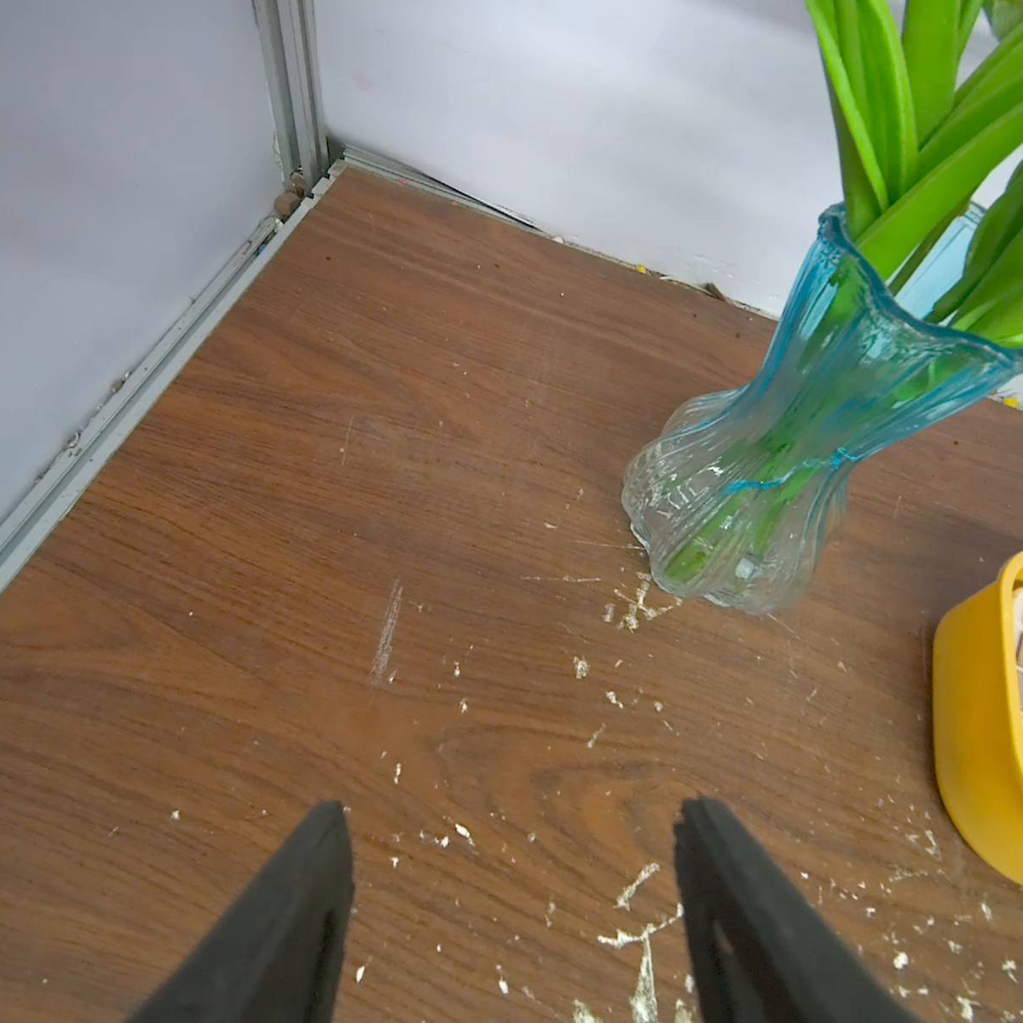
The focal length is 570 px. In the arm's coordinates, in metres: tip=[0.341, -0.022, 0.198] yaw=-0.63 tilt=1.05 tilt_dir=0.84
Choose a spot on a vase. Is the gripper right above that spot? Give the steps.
Vase: pixel (737, 484)
Spot straight below the gripper: (432, 870)
Gap right in the image ~ 0.129 m
Gap up in the image ~ 0.144 m
Image right, in the arm's axes = (cos(yaw), sin(yaw)) = (cos(-0.63), sin(-0.63)) = (0.808, -0.589)
Image up, in the arm's axes = (-sin(yaw), cos(yaw)) = (0.589, 0.808)
Move = gap right * image right + gap up * image up = 0.129 * (0.808, -0.589) + 0.144 * (0.589, 0.808) = (0.189, 0.040) m
Target = tip + move = (0.341, -0.022) + (0.189, 0.040) = (0.530, 0.018) m
Length of the move = sqrt(0.189**2 + 0.040**2) = 0.193 m
Lined up (within 0.02 m)? 0.193 >= 0.02, so no
